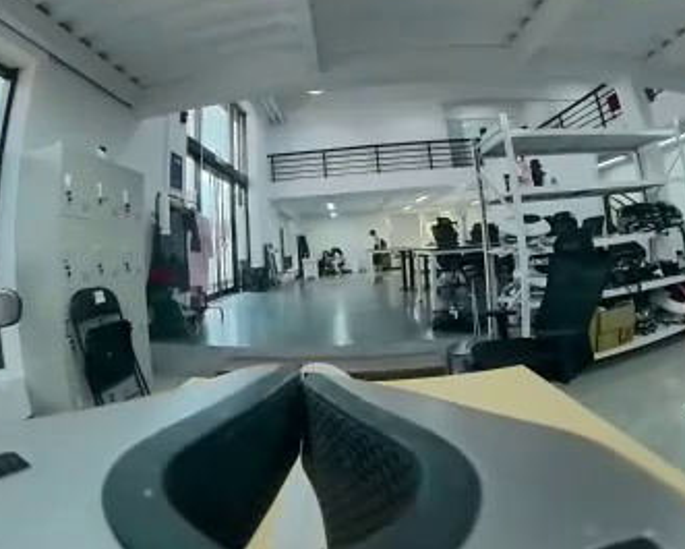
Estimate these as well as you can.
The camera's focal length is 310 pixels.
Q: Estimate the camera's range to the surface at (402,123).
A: 14.6 ft.
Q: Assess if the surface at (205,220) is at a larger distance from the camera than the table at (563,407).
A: Yep.
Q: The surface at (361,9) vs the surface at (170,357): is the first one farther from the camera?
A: Nope.
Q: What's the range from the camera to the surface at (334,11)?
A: 5.8 ft.
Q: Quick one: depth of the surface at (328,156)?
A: 14.4 ft.
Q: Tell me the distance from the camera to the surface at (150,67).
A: 6.8 ft.
